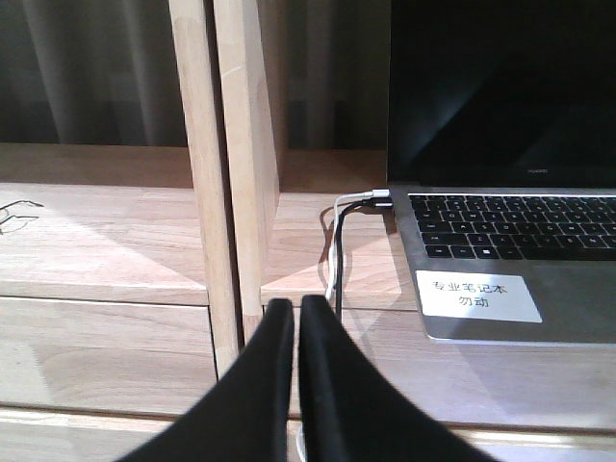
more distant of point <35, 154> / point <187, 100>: point <35, 154>
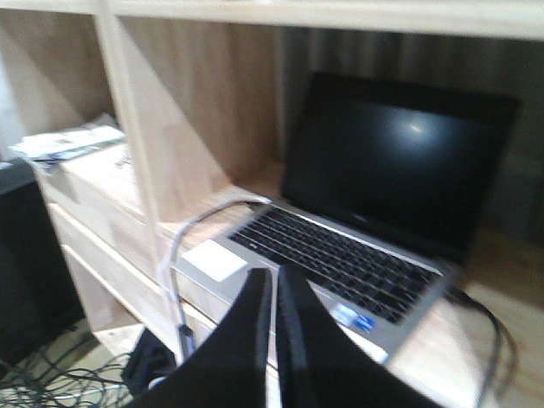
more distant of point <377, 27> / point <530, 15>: point <377, 27>
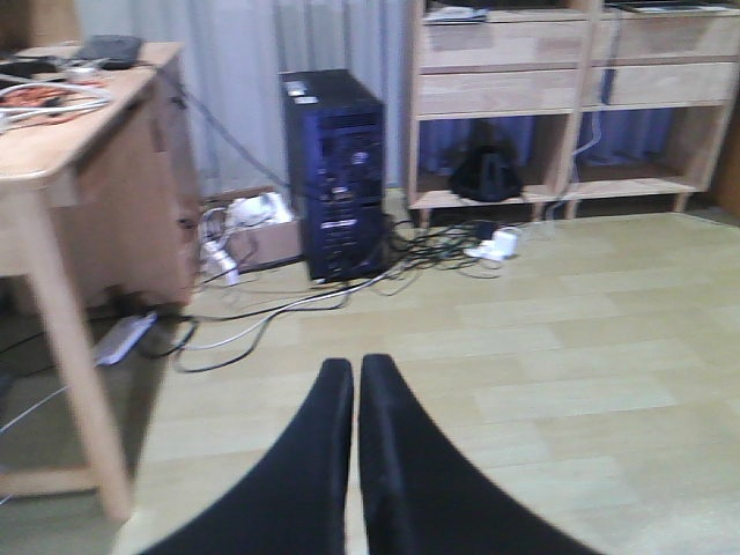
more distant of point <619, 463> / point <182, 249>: point <182, 249>
